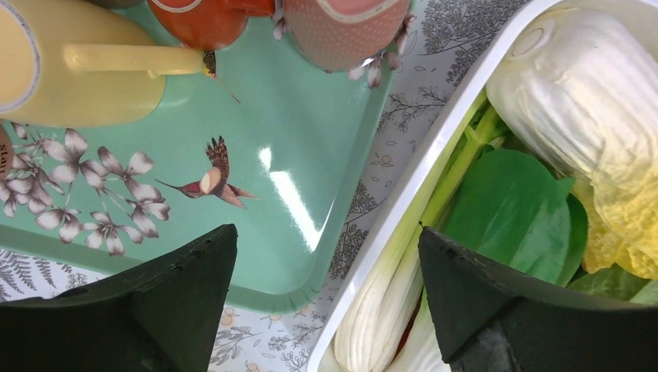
**Question:** If the image were wrongly displayed as its mirror image, which way would one look from the yellow mug at pixel (85, 66) to find the pink speckled cup at pixel (341, 29), left or right?
1. left
2. right
**Answer:** 1. left

**Question:** Would nudging the pink speckled cup at pixel (341, 29) leftward in the camera's view give it more room from the yellow mug at pixel (85, 66)?
1. yes
2. no
**Answer:** 2. no

